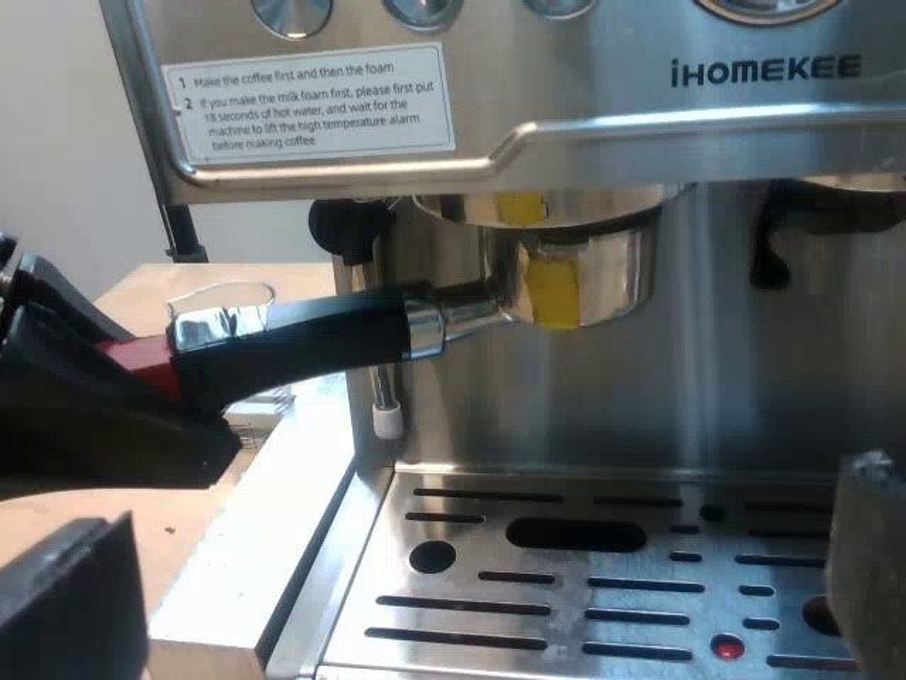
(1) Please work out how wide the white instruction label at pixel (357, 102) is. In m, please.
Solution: About 0.025 meters.
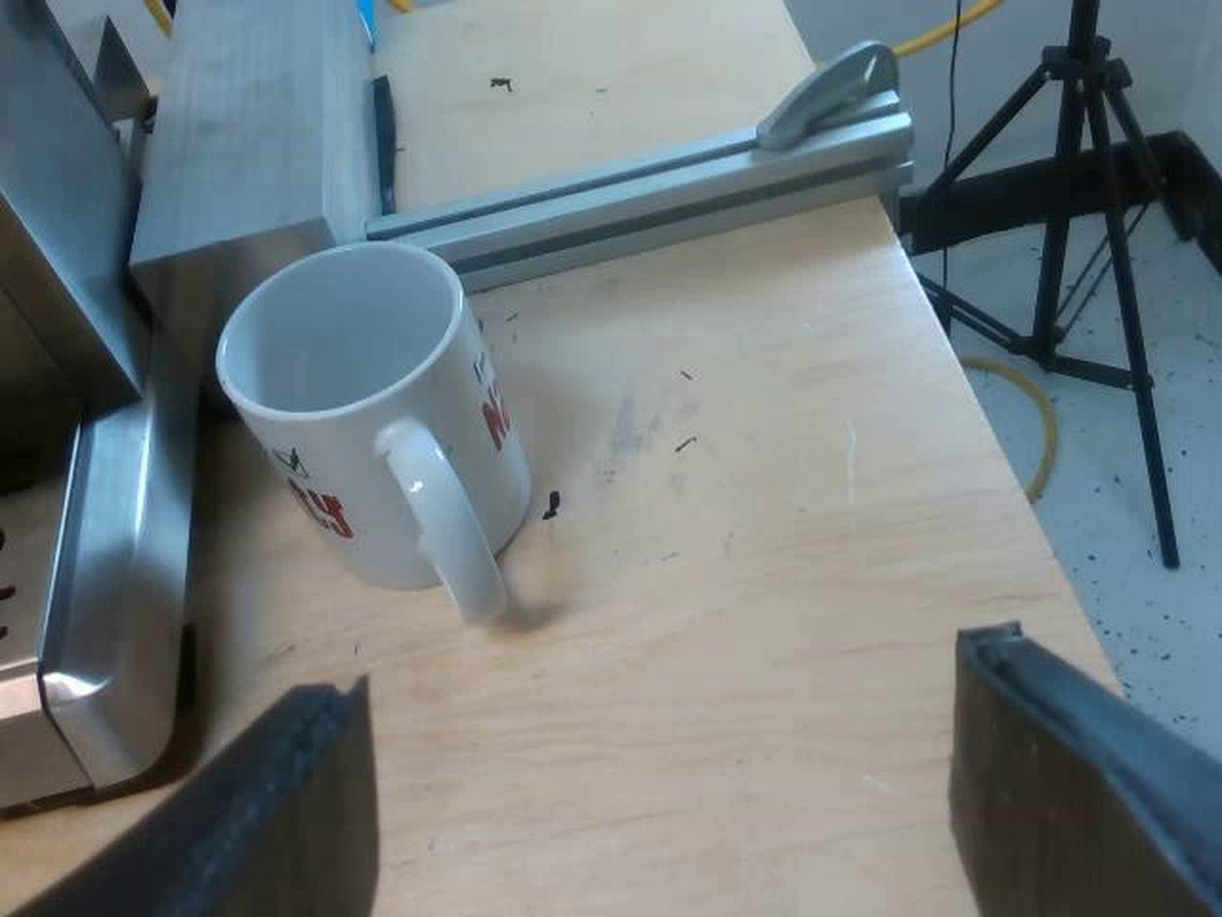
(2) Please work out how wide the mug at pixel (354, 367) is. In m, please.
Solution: About 0.079 meters.
